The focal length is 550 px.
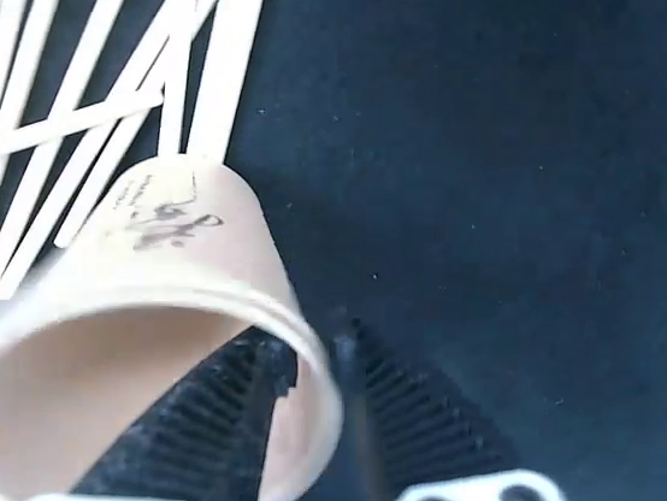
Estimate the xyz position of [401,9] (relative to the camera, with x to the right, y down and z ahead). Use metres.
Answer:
(0.022, -0.077, 0.175)

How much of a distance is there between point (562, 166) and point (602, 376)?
94mm

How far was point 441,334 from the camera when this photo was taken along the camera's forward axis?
21.6 centimetres

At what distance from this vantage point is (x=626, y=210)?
8.02 inches

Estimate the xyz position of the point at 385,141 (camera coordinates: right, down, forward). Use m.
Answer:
(0.018, -0.038, 0.188)

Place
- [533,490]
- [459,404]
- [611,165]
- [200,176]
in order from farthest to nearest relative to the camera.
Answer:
1. [611,165]
2. [200,176]
3. [459,404]
4. [533,490]

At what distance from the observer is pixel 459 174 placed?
0.194 m

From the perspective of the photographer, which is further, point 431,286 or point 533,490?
point 431,286

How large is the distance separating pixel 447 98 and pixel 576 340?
0.370ft

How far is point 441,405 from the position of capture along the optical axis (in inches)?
3.96

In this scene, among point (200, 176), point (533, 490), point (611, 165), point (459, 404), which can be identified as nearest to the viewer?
point (533, 490)

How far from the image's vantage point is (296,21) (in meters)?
0.174

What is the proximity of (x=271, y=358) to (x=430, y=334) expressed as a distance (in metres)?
0.113

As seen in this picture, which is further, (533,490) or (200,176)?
(200,176)

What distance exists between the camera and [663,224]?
0.679 ft

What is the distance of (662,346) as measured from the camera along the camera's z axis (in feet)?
0.739

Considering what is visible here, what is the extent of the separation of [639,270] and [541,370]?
2.17 inches

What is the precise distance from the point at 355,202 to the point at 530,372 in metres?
0.104

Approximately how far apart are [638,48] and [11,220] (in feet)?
0.716

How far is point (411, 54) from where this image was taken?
0.590ft

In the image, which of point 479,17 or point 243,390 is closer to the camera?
point 243,390

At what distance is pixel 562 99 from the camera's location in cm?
18.8

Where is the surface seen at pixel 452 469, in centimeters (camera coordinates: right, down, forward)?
(1.9, 3.5, 8.7)
